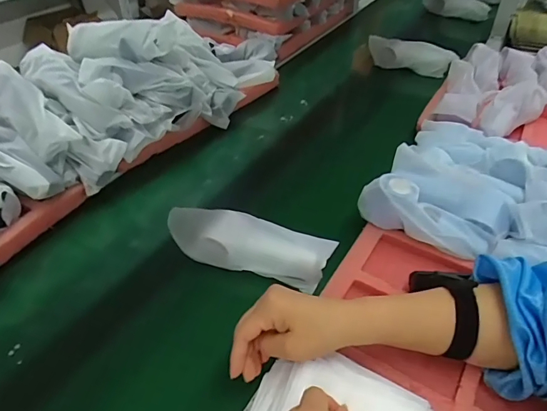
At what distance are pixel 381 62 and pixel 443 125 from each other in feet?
1.342

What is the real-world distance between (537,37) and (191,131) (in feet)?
3.234

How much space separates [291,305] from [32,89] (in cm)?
51.7

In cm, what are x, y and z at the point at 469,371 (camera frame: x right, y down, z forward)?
(19.2, 16.3, 40.4)

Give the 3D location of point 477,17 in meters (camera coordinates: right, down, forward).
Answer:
(0.686, -0.631, 1.390)

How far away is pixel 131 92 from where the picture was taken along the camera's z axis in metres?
0.677

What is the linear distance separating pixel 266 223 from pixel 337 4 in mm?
946

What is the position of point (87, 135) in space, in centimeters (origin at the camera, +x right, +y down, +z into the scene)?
(-29.0, -11.0, 64.4)

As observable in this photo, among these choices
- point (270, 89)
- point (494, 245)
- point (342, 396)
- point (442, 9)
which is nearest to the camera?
point (342, 396)

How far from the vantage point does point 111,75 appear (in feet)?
2.157

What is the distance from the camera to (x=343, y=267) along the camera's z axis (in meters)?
0.563

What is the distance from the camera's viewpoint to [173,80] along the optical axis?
68.7 cm

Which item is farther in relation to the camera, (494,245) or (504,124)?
(504,124)

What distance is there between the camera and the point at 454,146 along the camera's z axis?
622 millimetres

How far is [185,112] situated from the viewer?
717mm

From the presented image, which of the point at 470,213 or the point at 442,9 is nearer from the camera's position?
the point at 470,213

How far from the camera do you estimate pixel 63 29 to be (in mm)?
2337

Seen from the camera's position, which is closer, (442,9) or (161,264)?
(161,264)

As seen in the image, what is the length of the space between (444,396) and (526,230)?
0.718 ft

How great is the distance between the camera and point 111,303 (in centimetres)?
50.9

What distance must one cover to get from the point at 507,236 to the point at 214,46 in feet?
2.297

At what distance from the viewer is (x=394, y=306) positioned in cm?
39.2

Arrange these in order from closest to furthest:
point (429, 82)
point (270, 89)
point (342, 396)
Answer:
point (342, 396) < point (270, 89) < point (429, 82)
